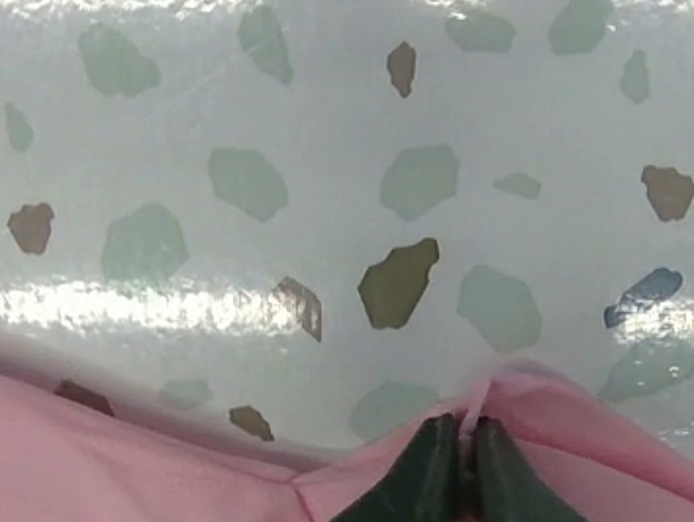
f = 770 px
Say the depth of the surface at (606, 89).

0.131 m

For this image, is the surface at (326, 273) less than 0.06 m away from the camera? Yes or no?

no

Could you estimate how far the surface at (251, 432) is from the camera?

0.162 m

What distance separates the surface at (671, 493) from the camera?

0.142 m

